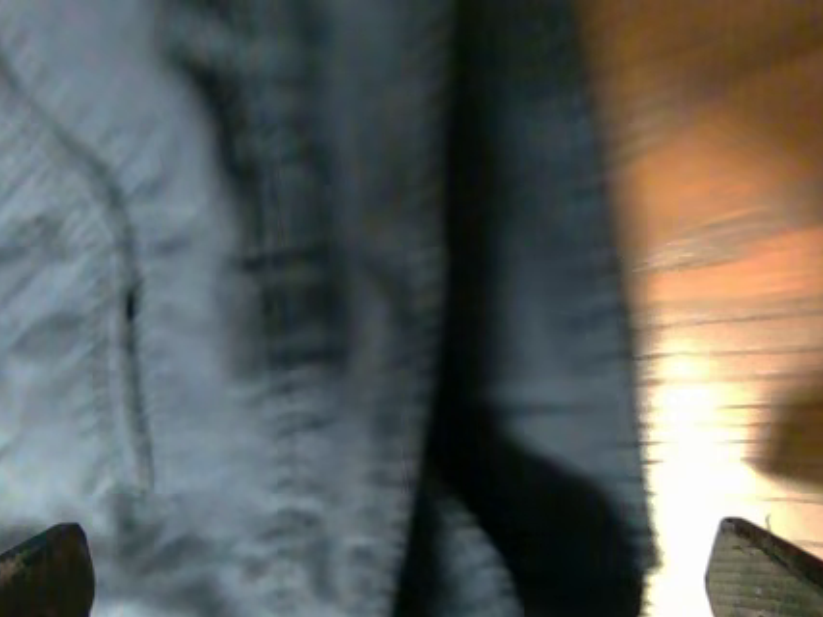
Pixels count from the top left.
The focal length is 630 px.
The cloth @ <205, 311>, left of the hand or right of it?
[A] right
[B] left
B
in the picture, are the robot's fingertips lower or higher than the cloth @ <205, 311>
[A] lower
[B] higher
A
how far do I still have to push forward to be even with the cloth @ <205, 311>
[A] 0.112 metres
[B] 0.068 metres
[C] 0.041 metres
B
